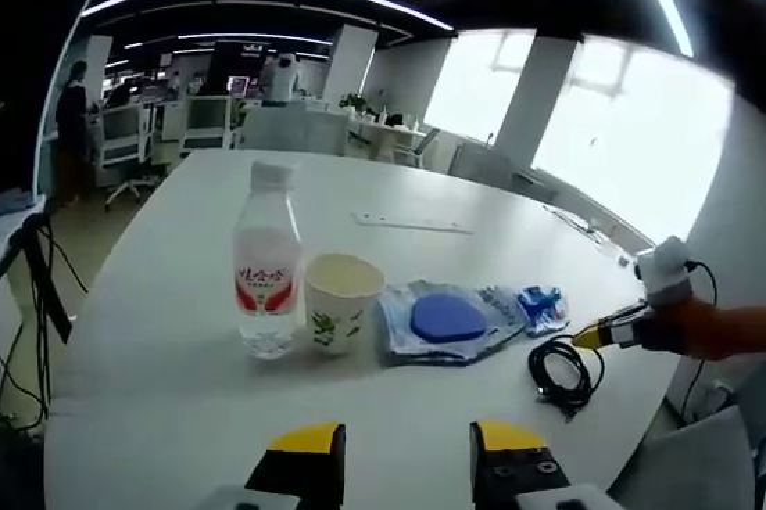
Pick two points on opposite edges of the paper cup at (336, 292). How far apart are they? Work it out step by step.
Actual span ~ 9.2 cm
Endpoints: (312, 342), (355, 256)
Span in pixels = sqrt((355 - 312)**2 + (342 - 256)**2) = 96 px
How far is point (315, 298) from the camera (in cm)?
23.6
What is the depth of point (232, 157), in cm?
71.8
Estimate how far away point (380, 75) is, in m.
5.11
